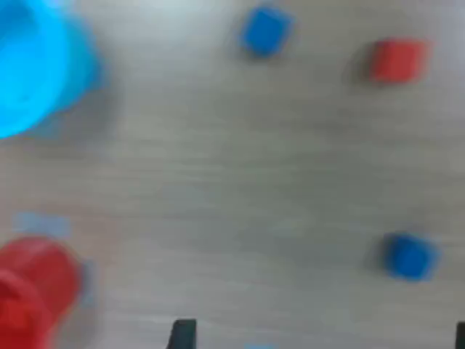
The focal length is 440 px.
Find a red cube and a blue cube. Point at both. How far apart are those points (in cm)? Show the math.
Red cube: pixel (399, 57), depth ≈ 29.5 cm
Blue cube: pixel (267, 30), depth ≈ 29.6 cm
Offset across the image ≈ 8.9 cm
Depth offset = 29.6 - 29.5 = 0.1 cm
Total distance = √(offset across the image² + depth offset²) = √(8.9² + 0.1²) = 8.9 cm
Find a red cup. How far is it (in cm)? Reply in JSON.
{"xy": [39, 272], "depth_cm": 32.3}
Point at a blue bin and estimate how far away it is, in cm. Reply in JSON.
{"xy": [33, 85], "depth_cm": 33.7}
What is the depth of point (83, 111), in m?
0.34
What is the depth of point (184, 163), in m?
0.35
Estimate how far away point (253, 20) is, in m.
0.29
